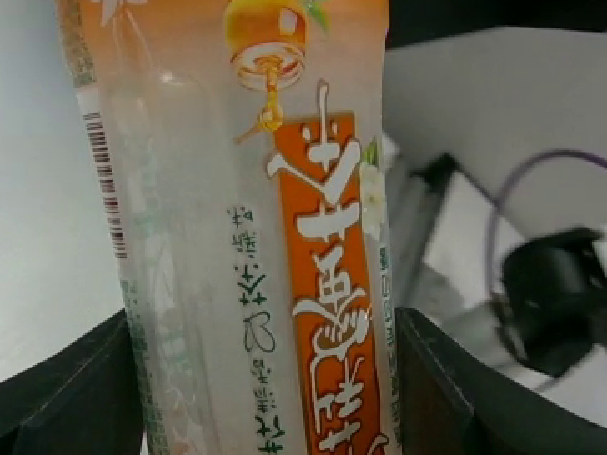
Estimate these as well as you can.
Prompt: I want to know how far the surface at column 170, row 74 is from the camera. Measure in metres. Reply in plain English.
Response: The surface at column 170, row 74 lies at roughly 0.10 m from the camera.

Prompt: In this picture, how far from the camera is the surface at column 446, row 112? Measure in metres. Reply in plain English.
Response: The surface at column 446, row 112 appears at a camera distance of 0.75 m.

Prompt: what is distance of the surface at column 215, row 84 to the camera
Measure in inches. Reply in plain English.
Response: Looking through the camera, the surface at column 215, row 84 is about 4 in away.

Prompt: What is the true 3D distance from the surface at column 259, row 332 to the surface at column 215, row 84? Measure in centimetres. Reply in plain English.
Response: Taking depth into account, the surface at column 259, row 332 and the surface at column 215, row 84 are 4 cm apart.

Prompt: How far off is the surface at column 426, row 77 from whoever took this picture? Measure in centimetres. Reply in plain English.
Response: The z-distance from the camera to the surface at column 426, row 77 is 73 cm.

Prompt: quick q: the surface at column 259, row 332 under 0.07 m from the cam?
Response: No.

